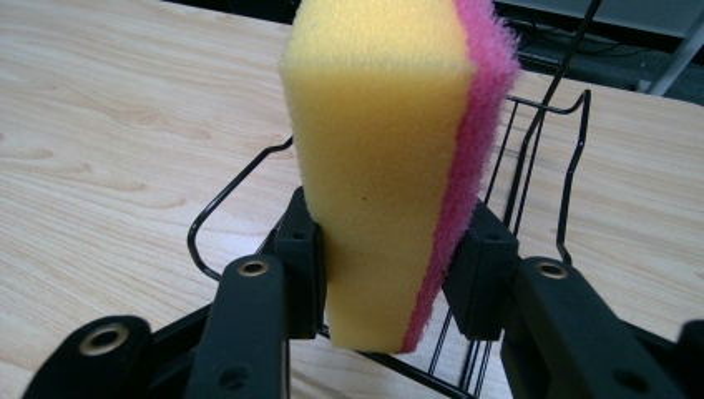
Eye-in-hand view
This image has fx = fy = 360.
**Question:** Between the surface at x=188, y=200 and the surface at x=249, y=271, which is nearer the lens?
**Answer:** The surface at x=249, y=271.

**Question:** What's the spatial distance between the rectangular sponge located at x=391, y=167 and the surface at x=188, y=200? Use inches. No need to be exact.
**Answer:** About 8 inches.

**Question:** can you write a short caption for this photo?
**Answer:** a robot gripper holds a yellow and pink sponge above a black wire rack.

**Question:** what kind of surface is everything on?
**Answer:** it's a light wood-grain tabletop.

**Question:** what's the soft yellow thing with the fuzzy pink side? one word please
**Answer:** sponge

